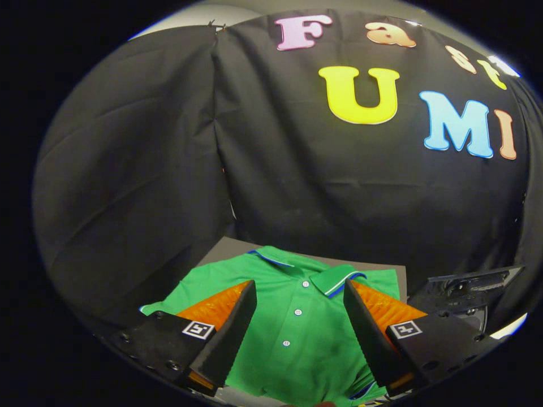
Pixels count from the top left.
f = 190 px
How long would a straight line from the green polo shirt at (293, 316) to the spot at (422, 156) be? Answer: Approx. 30.1 in.
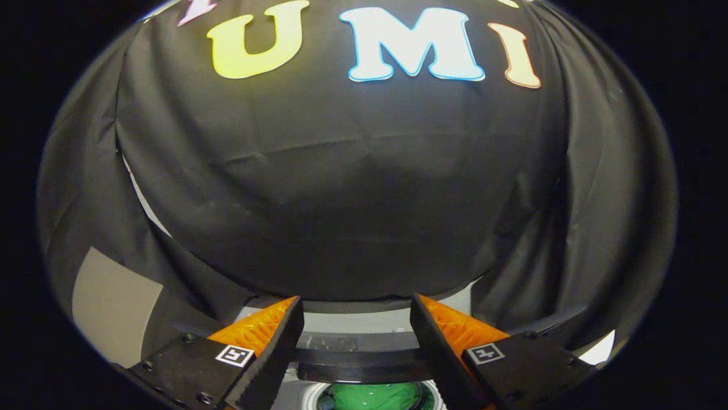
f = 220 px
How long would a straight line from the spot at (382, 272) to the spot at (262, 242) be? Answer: Approx. 20.1 in.
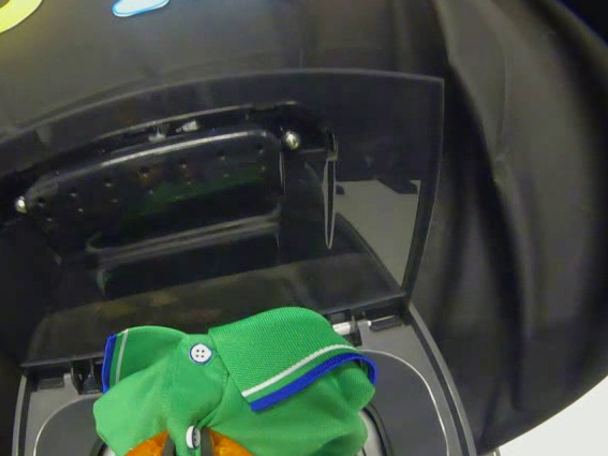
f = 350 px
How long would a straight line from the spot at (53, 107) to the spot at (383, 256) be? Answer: Approx. 27.2 in.
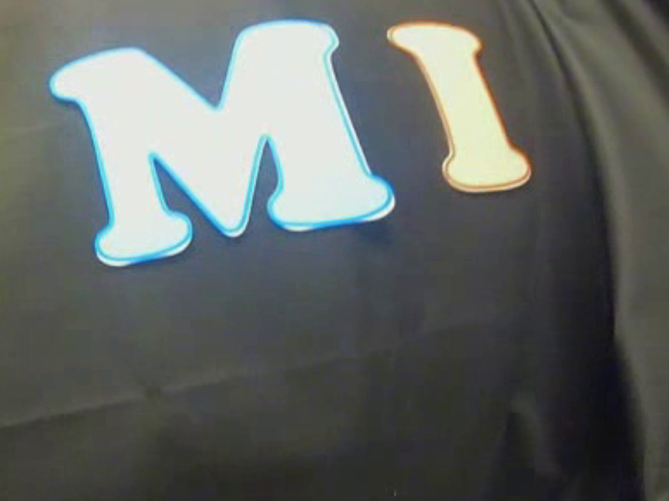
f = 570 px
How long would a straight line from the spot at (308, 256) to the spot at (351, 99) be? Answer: Approx. 9.8 in.
